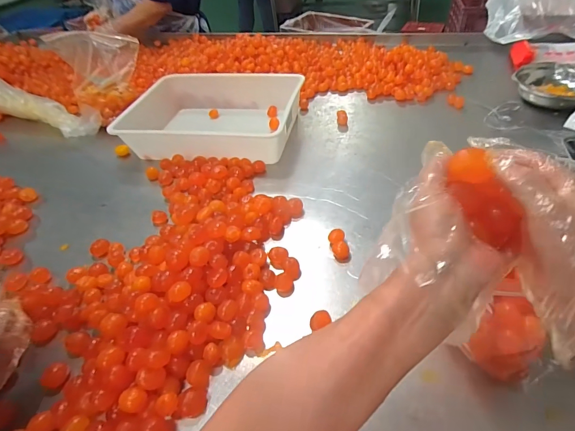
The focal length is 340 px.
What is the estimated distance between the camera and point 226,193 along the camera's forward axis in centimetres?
74.0

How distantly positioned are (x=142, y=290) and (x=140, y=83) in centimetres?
82.8

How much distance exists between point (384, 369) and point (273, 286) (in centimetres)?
36.5

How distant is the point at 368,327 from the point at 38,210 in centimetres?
82.4

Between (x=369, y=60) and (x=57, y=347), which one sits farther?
(x=369, y=60)

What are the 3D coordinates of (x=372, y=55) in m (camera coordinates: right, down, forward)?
(0.288, -0.534, 1.112)

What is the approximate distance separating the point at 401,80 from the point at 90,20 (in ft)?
4.134

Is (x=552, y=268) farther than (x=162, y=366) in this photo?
No

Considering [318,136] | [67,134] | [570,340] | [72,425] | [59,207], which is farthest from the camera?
[67,134]

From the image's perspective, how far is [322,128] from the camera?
35.72 inches

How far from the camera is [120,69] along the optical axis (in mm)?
964

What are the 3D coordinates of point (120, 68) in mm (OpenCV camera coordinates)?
(-439, -392, 967)

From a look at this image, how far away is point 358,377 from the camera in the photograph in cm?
22.5

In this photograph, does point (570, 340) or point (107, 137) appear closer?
point (570, 340)

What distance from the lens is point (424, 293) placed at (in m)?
0.222

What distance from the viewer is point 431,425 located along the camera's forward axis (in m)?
0.403

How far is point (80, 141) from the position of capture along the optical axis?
999mm

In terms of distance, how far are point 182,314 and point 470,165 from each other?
43.7 centimetres

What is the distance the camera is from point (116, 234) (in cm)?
73.3

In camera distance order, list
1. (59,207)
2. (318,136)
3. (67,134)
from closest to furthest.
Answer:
(59,207)
(318,136)
(67,134)

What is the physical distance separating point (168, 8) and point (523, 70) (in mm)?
1248

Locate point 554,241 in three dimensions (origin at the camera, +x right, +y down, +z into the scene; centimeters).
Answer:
(18.0, 1.7, 21.2)

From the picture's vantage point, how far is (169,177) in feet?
2.665
